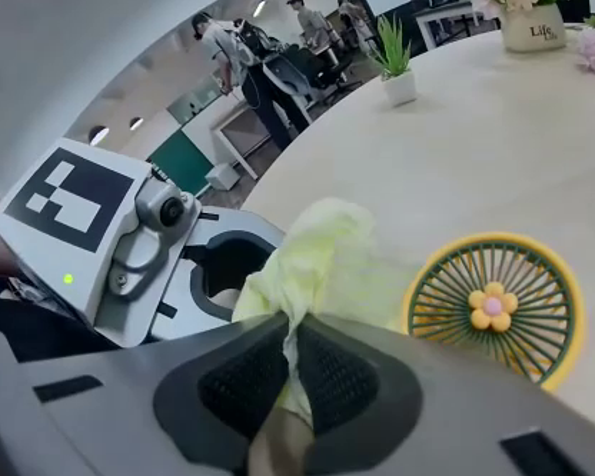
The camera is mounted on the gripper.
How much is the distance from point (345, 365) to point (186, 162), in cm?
364.4 cm

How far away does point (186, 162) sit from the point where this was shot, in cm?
302.9 cm

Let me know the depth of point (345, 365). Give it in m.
0.077 m

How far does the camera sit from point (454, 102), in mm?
223 mm

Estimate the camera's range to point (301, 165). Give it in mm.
344 mm

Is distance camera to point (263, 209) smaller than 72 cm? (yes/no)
yes

